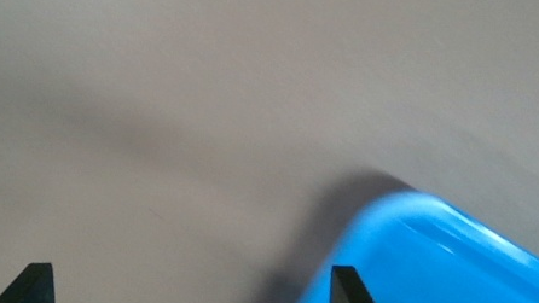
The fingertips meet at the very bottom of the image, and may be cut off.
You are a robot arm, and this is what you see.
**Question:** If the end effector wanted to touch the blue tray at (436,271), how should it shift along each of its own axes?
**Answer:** right: 14.1 cm, down: 4.3 cm and forward: 11.4 cm

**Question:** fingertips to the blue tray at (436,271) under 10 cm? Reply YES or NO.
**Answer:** NO

